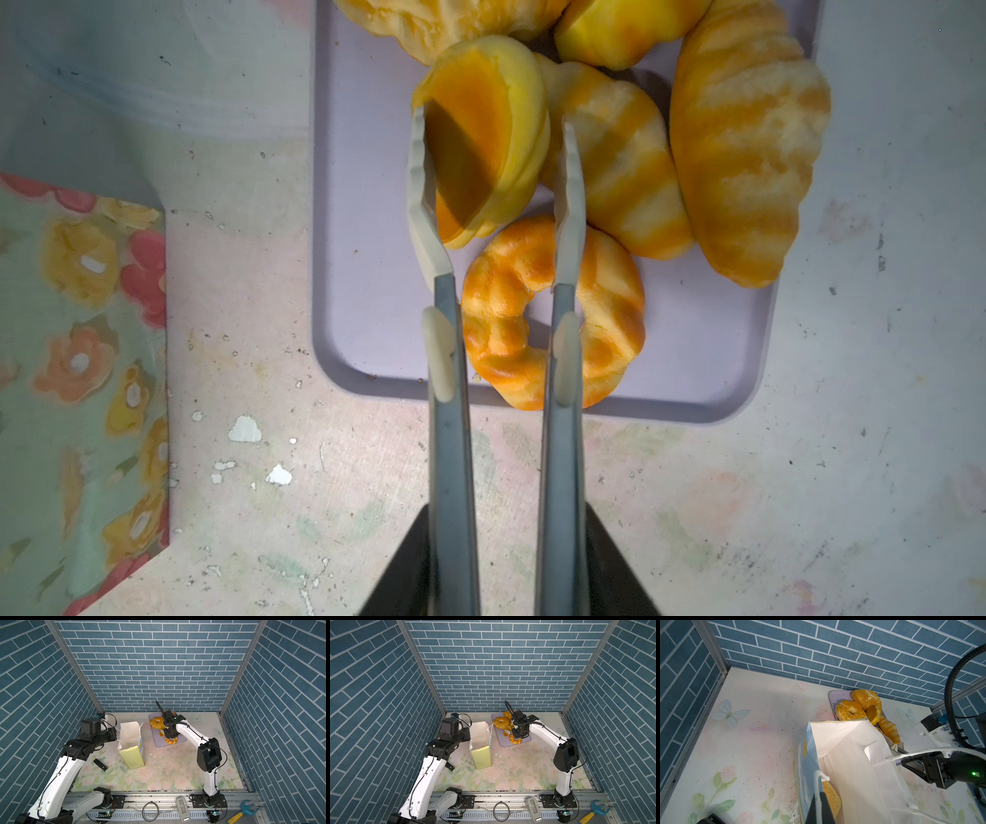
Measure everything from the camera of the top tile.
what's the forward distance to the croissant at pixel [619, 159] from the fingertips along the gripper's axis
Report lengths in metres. 0.123 m
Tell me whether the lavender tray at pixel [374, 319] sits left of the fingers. yes
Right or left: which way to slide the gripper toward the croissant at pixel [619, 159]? right
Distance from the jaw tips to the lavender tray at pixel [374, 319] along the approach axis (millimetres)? 131 mm
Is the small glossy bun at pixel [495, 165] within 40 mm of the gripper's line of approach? no
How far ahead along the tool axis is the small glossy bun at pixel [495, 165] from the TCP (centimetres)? 7.7 cm
